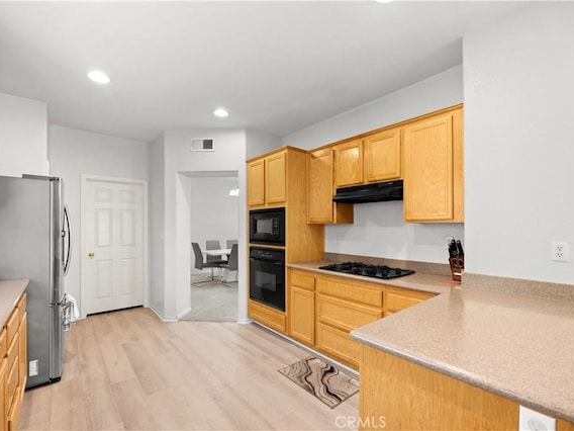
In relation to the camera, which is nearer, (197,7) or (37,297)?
(197,7)

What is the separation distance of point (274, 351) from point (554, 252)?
253 centimetres

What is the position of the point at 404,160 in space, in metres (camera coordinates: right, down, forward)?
(1.05, -0.49, 2.59)

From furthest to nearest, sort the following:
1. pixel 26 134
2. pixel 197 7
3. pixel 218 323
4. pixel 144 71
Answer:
pixel 218 323, pixel 26 134, pixel 144 71, pixel 197 7

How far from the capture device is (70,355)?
2.99m

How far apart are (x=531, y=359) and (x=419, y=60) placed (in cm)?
229

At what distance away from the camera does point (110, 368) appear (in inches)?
108

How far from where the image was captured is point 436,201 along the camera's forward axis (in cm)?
237

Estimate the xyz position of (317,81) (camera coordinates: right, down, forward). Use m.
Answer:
(0.29, -1.27, 2.78)

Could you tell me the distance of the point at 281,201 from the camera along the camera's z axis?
3487 millimetres

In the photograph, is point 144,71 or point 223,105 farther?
point 223,105

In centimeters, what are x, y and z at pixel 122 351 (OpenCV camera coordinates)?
(-174, 144, 310)

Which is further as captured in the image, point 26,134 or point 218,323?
point 218,323

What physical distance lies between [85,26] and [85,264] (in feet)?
11.0

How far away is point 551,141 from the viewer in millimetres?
1694

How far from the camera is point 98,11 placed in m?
1.84

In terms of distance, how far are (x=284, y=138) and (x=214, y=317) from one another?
2.88 metres

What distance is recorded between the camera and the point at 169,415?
6.87 feet

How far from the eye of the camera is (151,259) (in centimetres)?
471

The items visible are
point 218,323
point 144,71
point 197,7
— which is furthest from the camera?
point 218,323

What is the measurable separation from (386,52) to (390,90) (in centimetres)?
73

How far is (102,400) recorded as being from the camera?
7.44 ft

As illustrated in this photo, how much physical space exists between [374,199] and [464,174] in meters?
0.97
